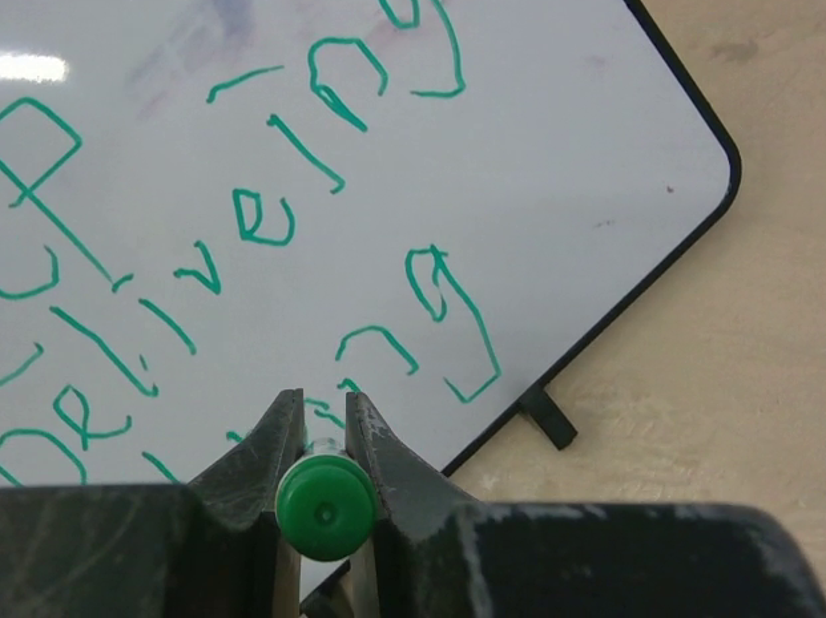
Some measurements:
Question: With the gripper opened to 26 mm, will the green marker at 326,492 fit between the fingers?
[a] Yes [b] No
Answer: [a]

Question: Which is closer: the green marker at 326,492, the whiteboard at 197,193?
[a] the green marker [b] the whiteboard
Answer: [a]

